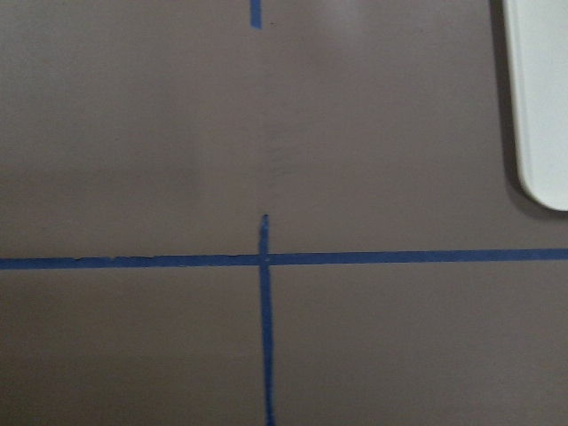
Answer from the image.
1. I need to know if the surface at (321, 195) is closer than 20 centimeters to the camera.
no
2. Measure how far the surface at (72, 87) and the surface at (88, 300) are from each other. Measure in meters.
Best guess: 0.189 meters.
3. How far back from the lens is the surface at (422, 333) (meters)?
Approximately 0.351 meters.
